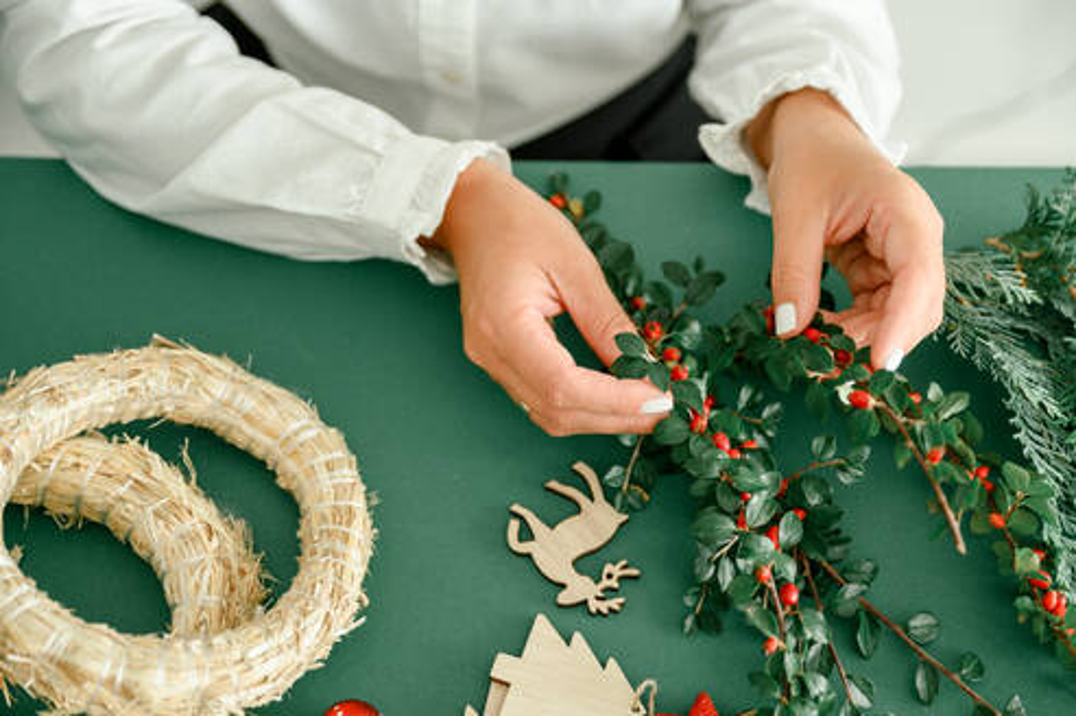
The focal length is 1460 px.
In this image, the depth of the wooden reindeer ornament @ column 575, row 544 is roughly 78.4 cm.
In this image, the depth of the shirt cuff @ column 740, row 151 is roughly 89.6 cm.
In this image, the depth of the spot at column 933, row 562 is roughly 79.3 cm.
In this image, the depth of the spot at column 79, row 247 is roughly 88.1 cm.
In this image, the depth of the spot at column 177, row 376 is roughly 77.5 cm.
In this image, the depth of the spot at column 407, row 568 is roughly 78.1 cm.
